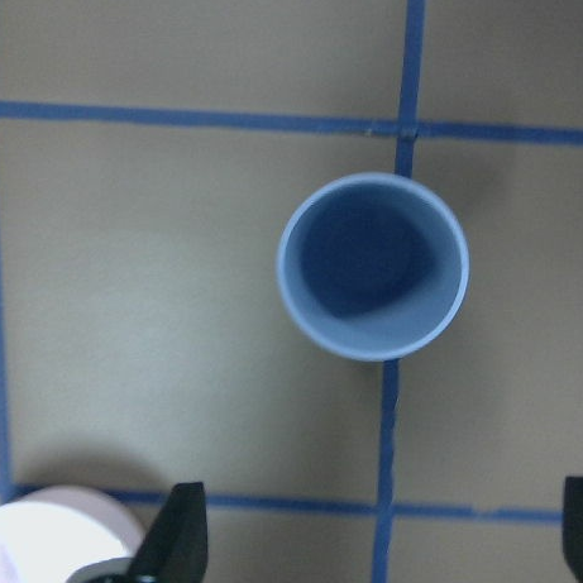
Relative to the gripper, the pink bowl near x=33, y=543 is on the left.
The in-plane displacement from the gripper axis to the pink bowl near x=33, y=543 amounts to 205 mm left and 131 mm down.
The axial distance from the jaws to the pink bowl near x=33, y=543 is 195 mm.
